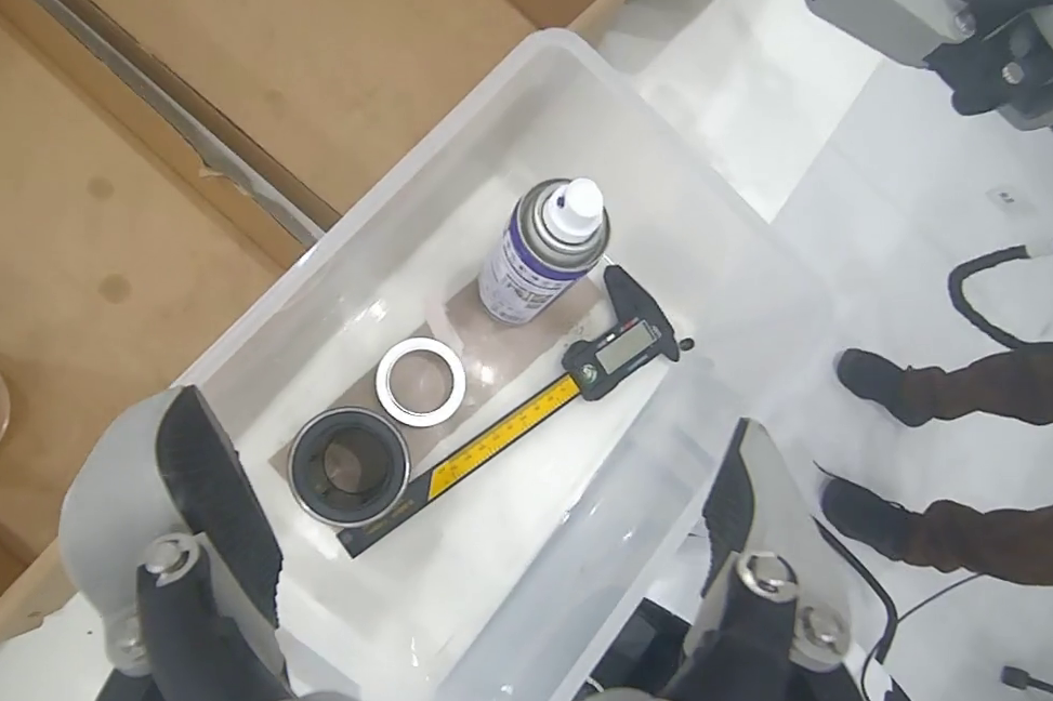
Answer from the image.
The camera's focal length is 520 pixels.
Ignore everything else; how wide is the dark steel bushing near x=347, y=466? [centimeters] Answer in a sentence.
In reality, the dark steel bushing near x=347, y=466 is 5.0 cm wide.

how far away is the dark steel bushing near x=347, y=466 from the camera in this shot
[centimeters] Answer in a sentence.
Seen from the camera, the dark steel bushing near x=347, y=466 lies at a depth of 24.3 cm.

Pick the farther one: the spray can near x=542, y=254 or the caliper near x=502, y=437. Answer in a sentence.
Looking at the spray can near x=542, y=254 and the caliper near x=502, y=437, the one further back is the caliper.

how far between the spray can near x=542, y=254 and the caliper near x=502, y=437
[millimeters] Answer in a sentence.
The straight-line distance between the spray can near x=542, y=254 and the caliper near x=502, y=437 is 115 mm.

